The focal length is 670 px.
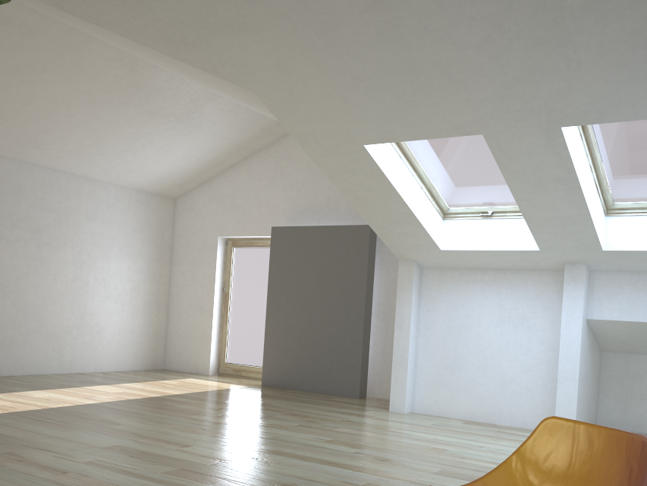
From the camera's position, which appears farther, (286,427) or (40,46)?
(40,46)

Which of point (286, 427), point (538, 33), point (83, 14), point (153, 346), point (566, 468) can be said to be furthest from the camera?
point (153, 346)

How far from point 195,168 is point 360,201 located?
4.39m

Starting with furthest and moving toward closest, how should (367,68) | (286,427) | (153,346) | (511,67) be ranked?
(153,346) → (286,427) → (367,68) → (511,67)

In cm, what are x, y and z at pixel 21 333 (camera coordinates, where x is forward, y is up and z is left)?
(888, -119, 394)

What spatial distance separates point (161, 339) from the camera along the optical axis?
10.9 meters

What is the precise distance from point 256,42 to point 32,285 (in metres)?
5.62

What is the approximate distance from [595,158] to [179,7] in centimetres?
346

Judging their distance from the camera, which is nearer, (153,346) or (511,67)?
(511,67)

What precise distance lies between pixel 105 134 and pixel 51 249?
176cm

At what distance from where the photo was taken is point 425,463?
4767 millimetres

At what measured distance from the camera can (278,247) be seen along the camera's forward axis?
950cm

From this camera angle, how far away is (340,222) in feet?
30.7

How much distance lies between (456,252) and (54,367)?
227 inches

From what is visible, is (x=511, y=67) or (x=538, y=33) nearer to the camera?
(x=538, y=33)

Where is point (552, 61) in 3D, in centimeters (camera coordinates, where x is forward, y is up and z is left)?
(435, 113, -145)

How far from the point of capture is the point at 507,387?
691 centimetres

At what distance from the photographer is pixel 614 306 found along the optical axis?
21.1 ft

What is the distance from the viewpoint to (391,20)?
14.5 ft

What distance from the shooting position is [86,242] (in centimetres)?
976

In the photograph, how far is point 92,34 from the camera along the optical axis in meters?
6.89

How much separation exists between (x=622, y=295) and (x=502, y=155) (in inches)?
86.2

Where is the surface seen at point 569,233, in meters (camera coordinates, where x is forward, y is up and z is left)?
(6.11, 0.09, -2.24)
